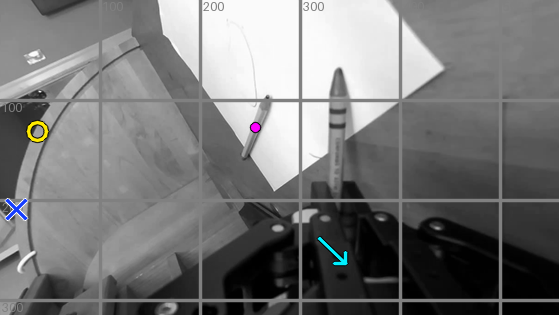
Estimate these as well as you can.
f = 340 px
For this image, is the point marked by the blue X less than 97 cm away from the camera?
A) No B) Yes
B)
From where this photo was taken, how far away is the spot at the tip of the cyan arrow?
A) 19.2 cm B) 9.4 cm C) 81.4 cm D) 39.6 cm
B)
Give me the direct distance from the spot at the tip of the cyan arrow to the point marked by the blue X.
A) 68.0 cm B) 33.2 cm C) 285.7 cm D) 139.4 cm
A)
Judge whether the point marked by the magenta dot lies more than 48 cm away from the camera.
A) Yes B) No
B)
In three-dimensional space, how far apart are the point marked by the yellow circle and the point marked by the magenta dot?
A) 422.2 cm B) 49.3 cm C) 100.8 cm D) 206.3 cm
B)
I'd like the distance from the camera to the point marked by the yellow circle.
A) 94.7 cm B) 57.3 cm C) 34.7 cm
B)
